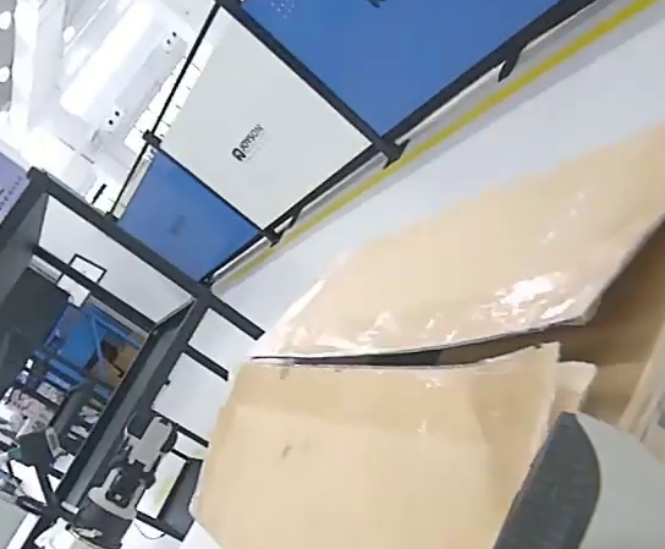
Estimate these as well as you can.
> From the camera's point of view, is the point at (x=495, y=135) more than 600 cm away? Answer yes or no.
no
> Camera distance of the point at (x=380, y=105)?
314 cm
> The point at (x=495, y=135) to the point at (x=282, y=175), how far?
158 cm
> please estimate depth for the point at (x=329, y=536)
24 cm
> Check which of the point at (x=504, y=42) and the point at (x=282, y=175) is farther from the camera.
the point at (x=282, y=175)
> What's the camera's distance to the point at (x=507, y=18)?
257 cm
